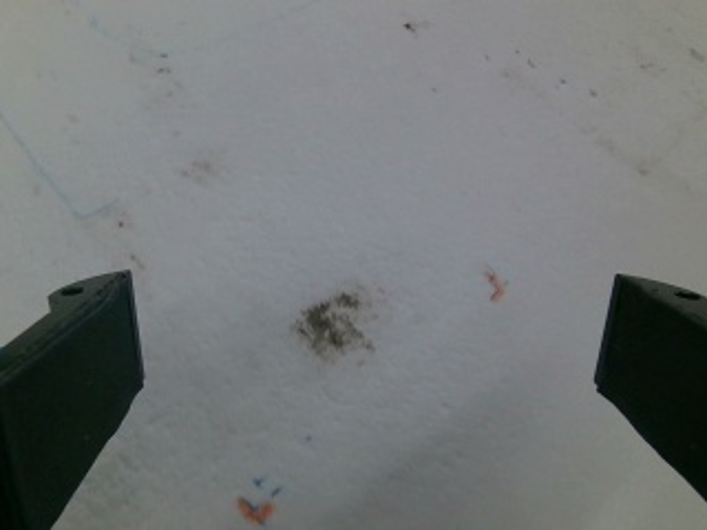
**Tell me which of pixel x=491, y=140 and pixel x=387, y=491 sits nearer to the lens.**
Pixel x=387, y=491

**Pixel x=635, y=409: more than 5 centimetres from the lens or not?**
Yes

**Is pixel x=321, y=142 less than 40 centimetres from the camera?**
Yes

